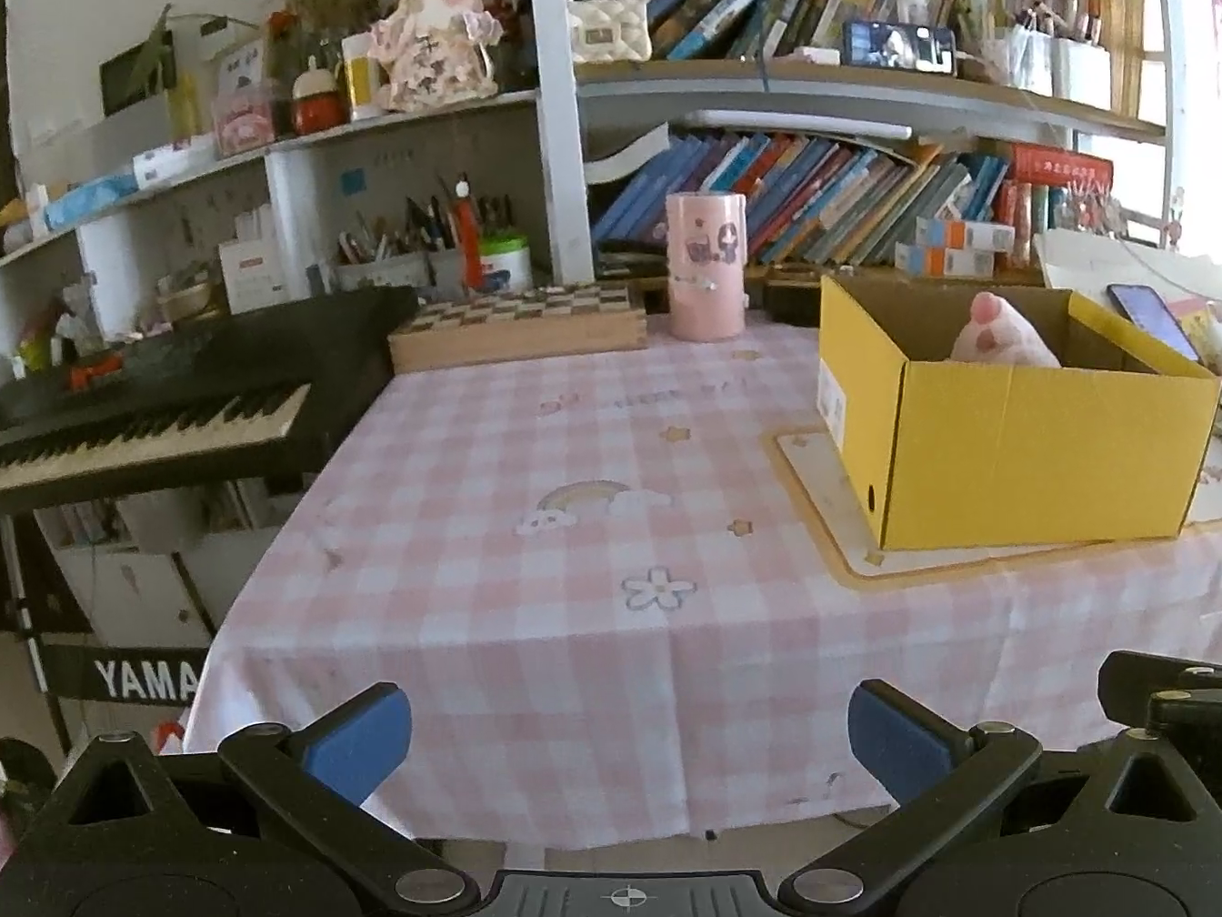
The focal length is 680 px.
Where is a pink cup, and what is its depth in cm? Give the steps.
Location: (705, 267)
Endpoints: (666, 267), (745, 266)
Size in pixels = √((745 − 666)² + (267 − 266)²) = 79 px
Physical size ≈ 8.6 cm
Depth = focal length × physical size / size in pixels = 680 × 8.6 / 79 = 74.0 cm
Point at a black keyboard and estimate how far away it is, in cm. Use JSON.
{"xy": [130, 424], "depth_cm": 66.8}
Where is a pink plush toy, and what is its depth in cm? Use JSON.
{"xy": [1003, 337], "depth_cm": 39.1}
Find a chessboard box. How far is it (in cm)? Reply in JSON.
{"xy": [521, 324], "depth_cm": 70.3}
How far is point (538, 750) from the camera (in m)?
0.389
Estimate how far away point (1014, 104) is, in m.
0.692
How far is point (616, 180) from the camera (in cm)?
84.7
